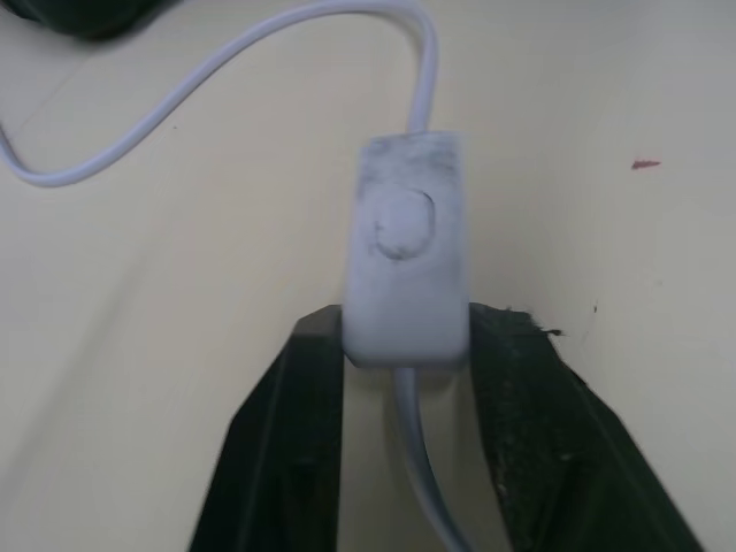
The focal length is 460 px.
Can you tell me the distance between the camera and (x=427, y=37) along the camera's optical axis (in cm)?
15.4

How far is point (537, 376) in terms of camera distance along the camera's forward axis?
0.066 metres

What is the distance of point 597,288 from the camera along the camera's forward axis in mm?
111

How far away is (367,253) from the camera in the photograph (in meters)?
0.090

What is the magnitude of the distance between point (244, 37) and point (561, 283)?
165 mm

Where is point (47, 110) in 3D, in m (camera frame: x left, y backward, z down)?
(0.147, -0.205, -0.077)

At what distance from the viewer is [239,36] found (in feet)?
0.632

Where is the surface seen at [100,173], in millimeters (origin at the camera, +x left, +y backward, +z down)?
(107, -179, -42)

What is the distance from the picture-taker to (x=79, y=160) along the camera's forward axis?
184mm

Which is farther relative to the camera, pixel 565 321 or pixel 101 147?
pixel 101 147

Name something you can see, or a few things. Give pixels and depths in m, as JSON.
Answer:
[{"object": "switch", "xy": [405, 246], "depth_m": 0.088}]

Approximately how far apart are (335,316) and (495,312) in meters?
0.030

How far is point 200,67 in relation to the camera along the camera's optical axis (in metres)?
0.191

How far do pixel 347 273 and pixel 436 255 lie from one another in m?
0.018

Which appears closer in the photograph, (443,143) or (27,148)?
(443,143)

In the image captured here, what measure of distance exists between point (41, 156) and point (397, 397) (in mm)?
189

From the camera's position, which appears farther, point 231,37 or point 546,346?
point 231,37

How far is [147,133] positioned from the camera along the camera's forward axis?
7.14 inches
